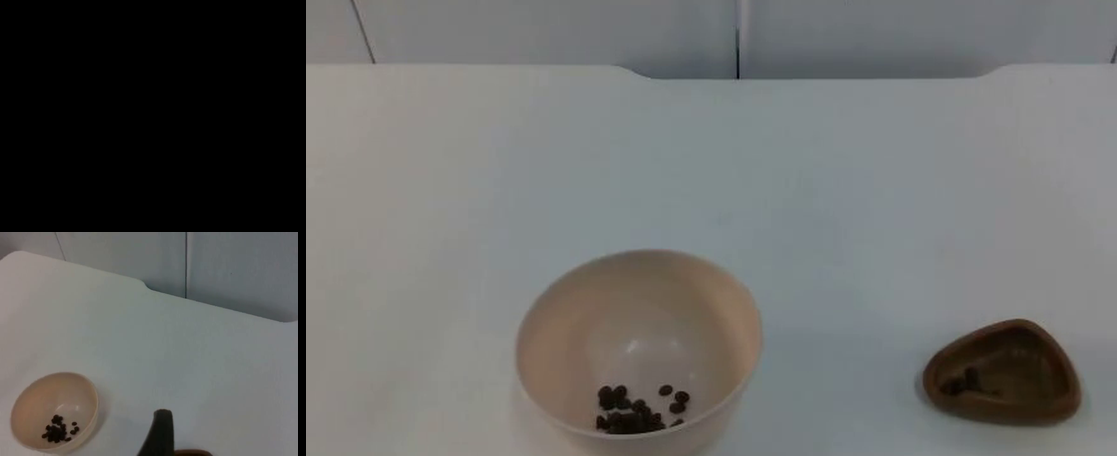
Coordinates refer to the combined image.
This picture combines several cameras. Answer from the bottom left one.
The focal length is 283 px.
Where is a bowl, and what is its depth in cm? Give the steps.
Pixel: (53, 411)
Edge pixels: (13, 407), (96, 417)
Apparent size = sqrt((96 - 13)^2 + (417 - 407)^2) = 84 px
Physical size: about 14.5 cm
Distance from the camera = focal length * physical size / apparent size = 283 * 14.5 / 84 = 48.9 cm
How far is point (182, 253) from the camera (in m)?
0.667
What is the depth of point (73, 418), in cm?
52.4
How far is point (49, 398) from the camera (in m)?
0.527
